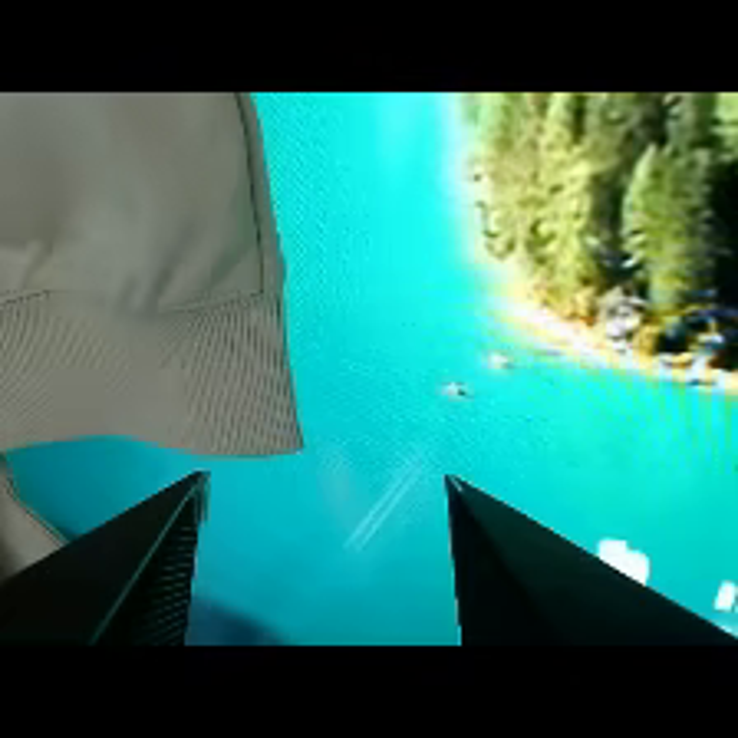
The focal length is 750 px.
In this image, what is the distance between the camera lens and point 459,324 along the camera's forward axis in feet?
0.733

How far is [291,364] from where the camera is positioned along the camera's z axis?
25.3 cm

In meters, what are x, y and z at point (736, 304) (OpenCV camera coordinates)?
(0.103, -0.026, 0.188)

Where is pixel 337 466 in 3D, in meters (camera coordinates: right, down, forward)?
(0.006, 0.020, 0.257)

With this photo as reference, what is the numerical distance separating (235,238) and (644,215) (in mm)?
122

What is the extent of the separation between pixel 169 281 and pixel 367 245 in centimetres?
7.3

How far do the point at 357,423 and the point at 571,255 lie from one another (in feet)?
0.280

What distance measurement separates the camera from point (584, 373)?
0.211 m

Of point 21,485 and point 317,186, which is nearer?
point 317,186

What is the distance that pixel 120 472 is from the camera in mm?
305

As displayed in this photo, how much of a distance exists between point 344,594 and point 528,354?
11.1 cm

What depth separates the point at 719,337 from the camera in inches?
7.59

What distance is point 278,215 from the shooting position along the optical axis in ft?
0.786

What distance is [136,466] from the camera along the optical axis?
0.983ft

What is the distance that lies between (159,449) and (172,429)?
13 millimetres

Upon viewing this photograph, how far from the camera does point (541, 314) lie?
21.2 centimetres

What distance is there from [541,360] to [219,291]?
0.108 metres

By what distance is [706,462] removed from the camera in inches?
8.02

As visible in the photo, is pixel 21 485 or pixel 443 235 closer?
pixel 443 235

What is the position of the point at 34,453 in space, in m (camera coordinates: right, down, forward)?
(-0.122, 0.019, 0.323)
